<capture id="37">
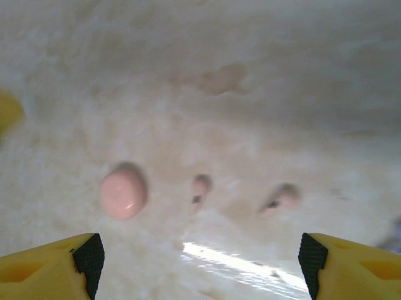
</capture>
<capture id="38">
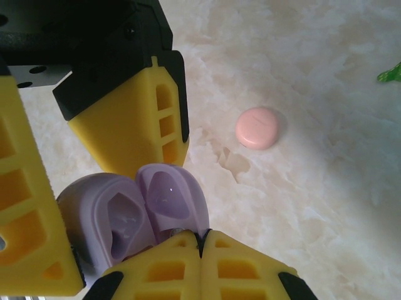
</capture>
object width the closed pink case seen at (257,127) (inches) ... 2
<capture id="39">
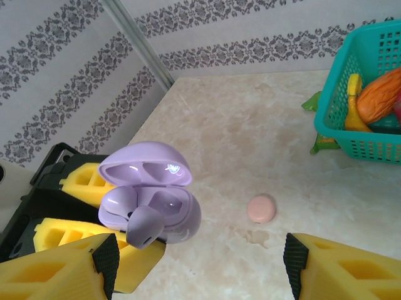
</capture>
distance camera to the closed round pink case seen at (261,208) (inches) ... 17
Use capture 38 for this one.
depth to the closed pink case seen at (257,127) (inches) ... 11
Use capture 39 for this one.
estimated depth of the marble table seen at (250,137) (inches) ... 22
